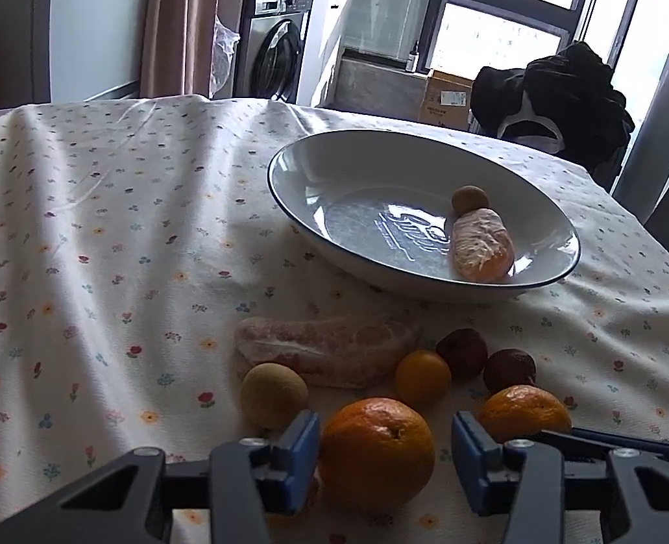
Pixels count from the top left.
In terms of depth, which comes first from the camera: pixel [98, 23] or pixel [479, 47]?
Pixel [98, 23] sits closer.
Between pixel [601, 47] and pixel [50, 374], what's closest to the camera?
It's pixel [50, 374].
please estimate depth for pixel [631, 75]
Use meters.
1.45 metres, roughly.
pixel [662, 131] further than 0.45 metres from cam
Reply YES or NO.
YES
